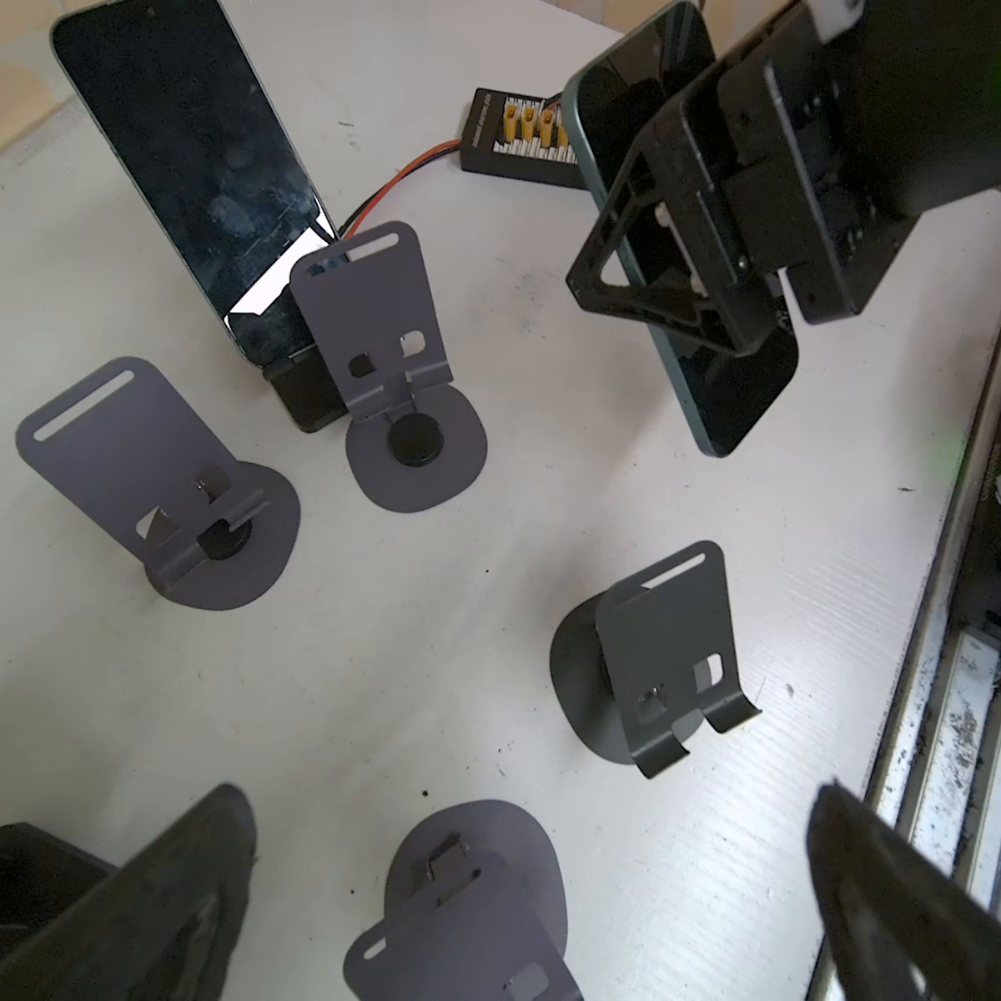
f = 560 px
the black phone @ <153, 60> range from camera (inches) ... 9.5
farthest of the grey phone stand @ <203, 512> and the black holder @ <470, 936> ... grey phone stand
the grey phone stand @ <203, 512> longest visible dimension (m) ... 0.128
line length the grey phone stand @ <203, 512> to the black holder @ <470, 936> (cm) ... 20.3
